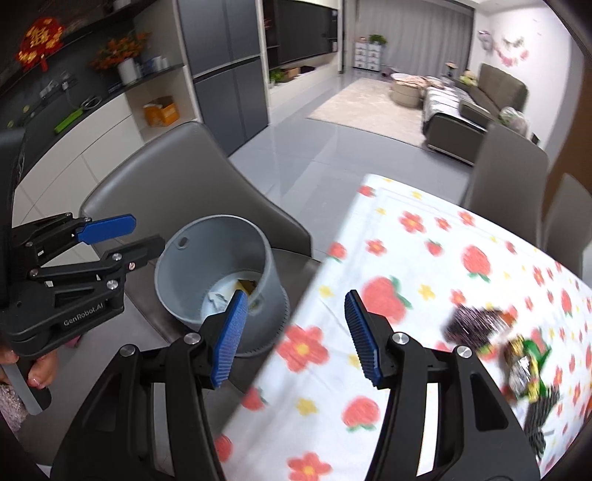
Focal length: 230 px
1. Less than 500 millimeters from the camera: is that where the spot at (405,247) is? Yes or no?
Yes
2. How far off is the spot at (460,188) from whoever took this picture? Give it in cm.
152.9 centimeters
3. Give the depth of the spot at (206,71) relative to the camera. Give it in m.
1.196 meters
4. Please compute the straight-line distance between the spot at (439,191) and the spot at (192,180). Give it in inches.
68.0 inches
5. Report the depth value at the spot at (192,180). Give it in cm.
49.3 centimeters
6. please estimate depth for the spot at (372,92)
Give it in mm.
2939 millimeters
